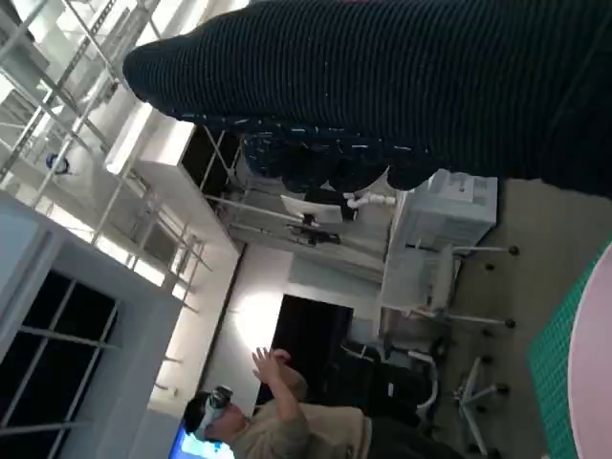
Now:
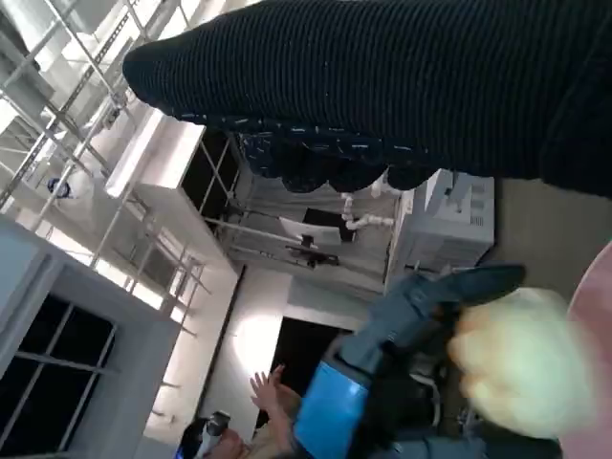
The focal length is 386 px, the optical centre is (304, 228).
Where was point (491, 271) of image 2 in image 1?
moved
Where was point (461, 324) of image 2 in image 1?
moved
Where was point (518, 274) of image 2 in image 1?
moved
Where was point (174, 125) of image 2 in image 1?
hidden
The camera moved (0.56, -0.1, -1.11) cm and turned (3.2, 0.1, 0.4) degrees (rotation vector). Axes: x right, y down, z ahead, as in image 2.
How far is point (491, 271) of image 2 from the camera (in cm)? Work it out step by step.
Same point in image 1: it moved, so can't triangulate
Estimated depth ≈ 16.0 cm
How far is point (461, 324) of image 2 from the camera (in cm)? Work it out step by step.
Same point in image 1: it moved, so can't triangulate
Estimated depth ≈ 16.8 cm
